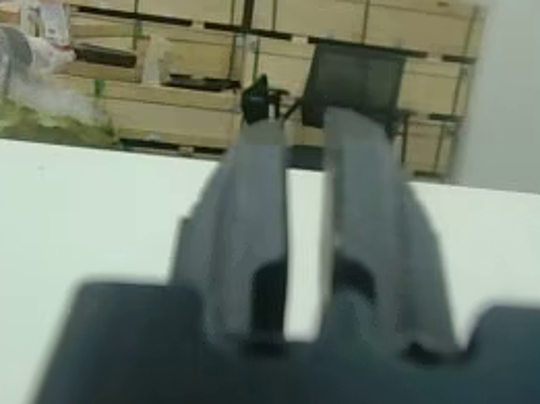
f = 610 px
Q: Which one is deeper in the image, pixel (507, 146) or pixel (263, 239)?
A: pixel (507, 146)
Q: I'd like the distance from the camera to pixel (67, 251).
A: 0.4 meters
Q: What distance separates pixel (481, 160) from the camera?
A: 2.6 meters
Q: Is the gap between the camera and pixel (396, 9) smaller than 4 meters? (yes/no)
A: yes
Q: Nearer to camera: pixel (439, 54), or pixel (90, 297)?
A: pixel (90, 297)
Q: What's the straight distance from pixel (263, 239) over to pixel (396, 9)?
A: 2.7 meters
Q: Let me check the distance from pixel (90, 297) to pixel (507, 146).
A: 2.7 meters
